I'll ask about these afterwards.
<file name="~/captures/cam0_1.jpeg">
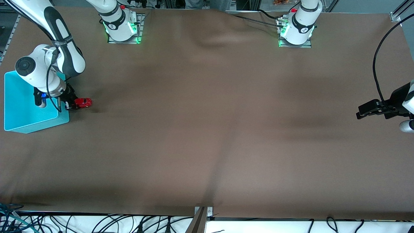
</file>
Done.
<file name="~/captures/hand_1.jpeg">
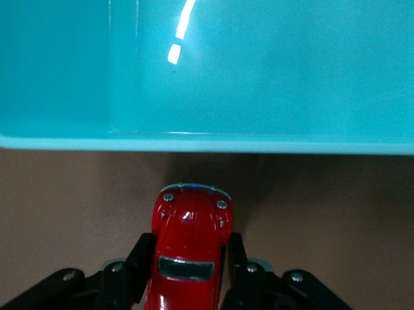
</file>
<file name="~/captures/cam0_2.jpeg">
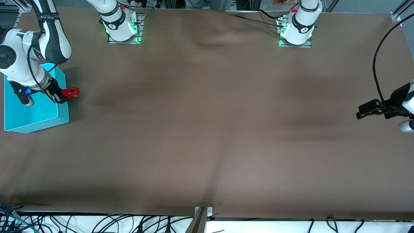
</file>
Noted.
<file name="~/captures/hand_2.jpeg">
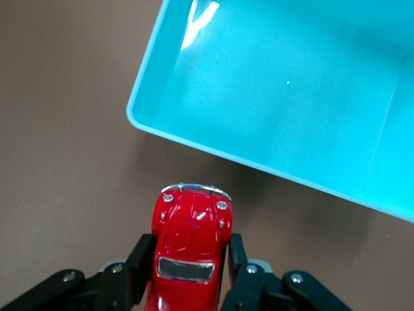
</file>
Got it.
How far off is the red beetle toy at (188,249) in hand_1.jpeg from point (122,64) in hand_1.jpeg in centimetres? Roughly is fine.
14
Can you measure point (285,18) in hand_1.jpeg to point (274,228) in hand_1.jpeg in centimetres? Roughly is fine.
16
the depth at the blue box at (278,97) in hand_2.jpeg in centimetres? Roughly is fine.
32
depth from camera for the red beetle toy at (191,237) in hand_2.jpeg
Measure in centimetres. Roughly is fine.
13
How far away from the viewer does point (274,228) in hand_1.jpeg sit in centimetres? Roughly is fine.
20
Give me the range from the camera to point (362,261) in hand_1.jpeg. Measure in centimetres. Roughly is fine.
20
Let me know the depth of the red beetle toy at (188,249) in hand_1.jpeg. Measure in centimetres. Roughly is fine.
13
